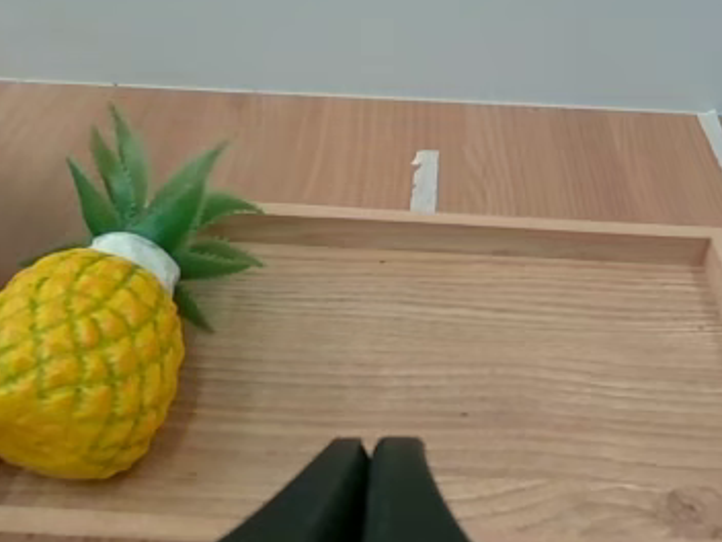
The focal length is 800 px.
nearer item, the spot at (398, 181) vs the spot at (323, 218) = spot at (323, 218)
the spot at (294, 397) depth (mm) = 278
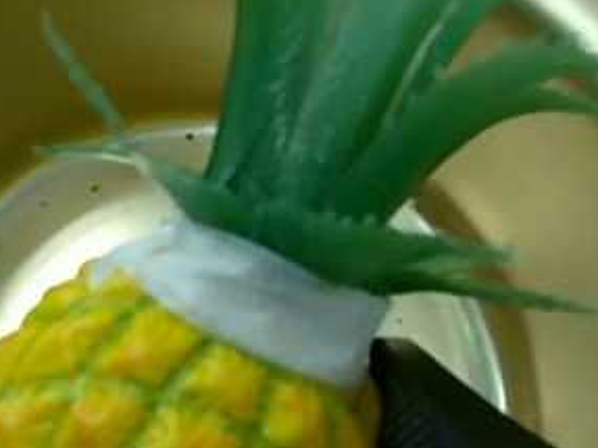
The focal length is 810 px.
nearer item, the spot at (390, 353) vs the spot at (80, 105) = spot at (390, 353)
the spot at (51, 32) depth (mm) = 146
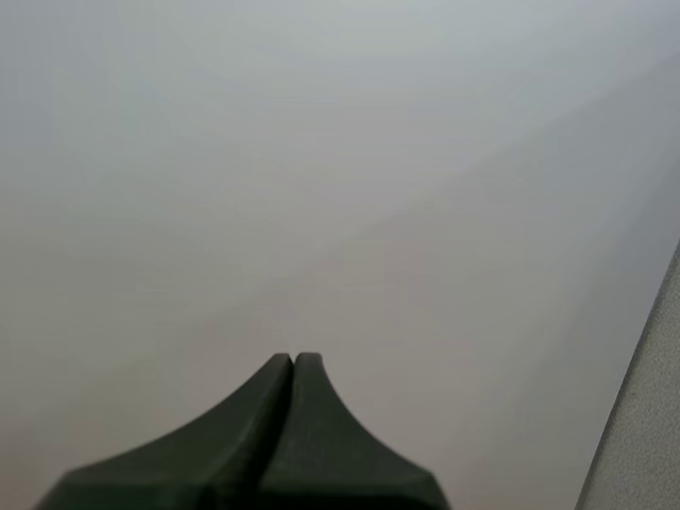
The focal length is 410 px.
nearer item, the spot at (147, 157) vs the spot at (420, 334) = spot at (147, 157)
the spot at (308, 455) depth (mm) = 61
